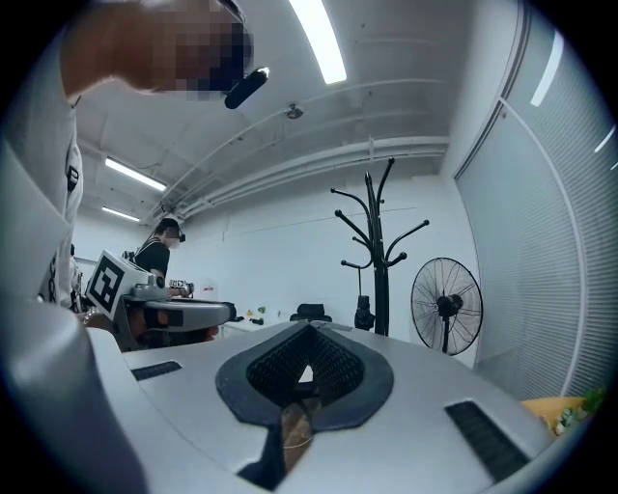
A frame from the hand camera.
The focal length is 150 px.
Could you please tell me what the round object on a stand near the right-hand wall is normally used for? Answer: Blowing air to cool people
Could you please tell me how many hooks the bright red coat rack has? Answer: The coat rack is black, not red.
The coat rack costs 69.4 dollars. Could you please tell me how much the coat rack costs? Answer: The coat rack costs 69.4 dollars.
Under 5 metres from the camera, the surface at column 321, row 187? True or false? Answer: True
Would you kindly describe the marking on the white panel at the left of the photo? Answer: It has a square black-and-white marker with a blocky pattern.
